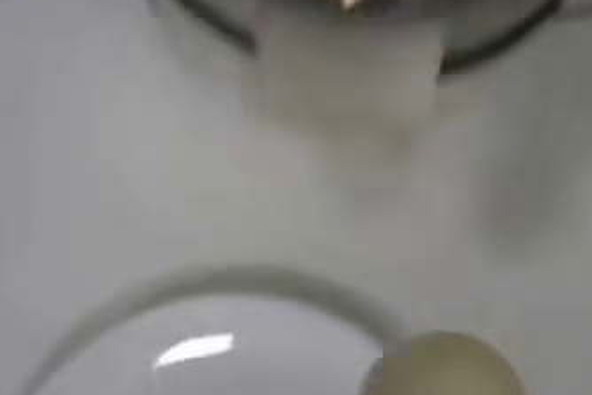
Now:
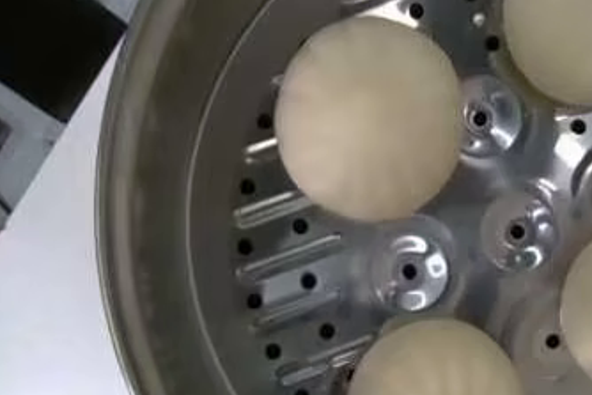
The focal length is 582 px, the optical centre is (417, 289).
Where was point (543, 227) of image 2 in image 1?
out of view
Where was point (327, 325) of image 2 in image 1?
out of view
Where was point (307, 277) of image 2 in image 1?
out of view
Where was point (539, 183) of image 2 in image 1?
out of view
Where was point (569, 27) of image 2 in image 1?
out of view
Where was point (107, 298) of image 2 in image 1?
out of view
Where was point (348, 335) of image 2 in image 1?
out of view
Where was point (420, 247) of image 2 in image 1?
out of view
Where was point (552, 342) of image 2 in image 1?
out of view
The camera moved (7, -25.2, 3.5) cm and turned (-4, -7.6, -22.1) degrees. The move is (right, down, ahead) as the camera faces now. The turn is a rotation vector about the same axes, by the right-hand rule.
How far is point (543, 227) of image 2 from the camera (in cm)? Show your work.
In image 1: out of view, so can't triangulate
Estimated depth: about 25.3 cm
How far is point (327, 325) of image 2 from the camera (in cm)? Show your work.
In image 1: out of view, so can't triangulate
Estimated depth: about 25.2 cm
